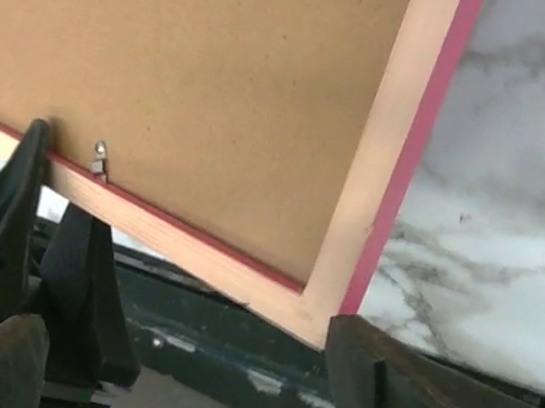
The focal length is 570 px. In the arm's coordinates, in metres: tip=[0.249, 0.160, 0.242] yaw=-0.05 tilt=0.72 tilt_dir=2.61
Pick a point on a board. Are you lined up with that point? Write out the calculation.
Board: pixel (255, 51)
Where the gripper would land if lowered vertically: (318, 215)
Offset right in the picture ≈ -0.046 m
Offset up in the picture ≈ 0.045 m
Picture right, in the arm's axes = (cos(yaw), sin(yaw)) = (cos(-0.05), sin(-0.05)) = (0.999, -0.050)
Picture up, in the arm's axes = (-sin(yaw), cos(yaw)) = (0.050, 0.999)
Move = offset right * picture right + offset up * picture up = -0.046 * (0.999, -0.050) + 0.045 * (0.050, 0.999) = (-0.044, 0.047) m
New position = tip + move = (0.249, 0.160) + (-0.044, 0.047) = (0.205, 0.207) m
Distance to move = sqrt((-0.044)^2 + 0.047^2) = 0.064 m
Lined up (within 0.02 m)? 0.064 >= 0.02, so no
